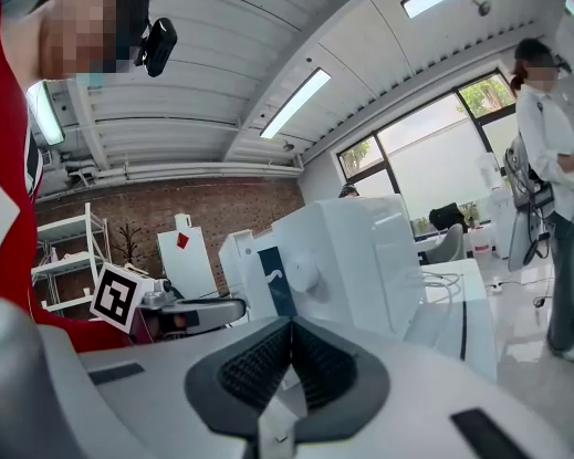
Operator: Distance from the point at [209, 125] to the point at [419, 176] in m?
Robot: 3.22 m.
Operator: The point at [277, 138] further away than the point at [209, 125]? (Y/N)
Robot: Y.
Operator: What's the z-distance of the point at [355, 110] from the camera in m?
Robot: 2.47 m.
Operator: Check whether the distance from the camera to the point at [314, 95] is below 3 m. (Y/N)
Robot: Y.
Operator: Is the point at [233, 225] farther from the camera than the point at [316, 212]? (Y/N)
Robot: Y.
